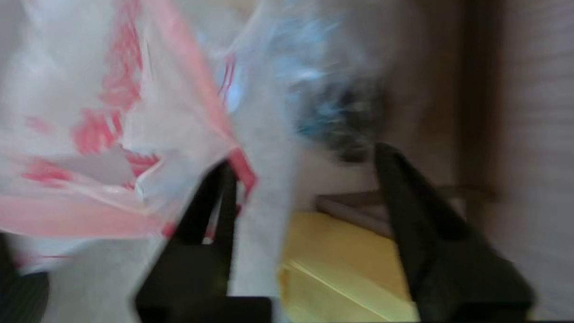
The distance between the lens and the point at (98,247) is 36.8 centimetres.
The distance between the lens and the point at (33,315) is 33.3 centimetres.
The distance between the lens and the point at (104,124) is 27.5 centimetres.
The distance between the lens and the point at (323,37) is 36.3 centimetres.
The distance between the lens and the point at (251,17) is 40.1 centimetres.
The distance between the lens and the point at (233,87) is 40.9 centimetres.
